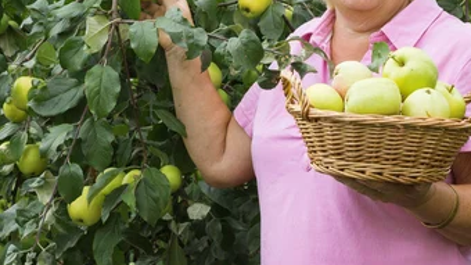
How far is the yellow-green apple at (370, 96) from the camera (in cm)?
131.0
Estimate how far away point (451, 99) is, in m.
1.344
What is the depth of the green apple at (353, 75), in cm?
144.5
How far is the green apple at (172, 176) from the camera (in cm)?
181.7
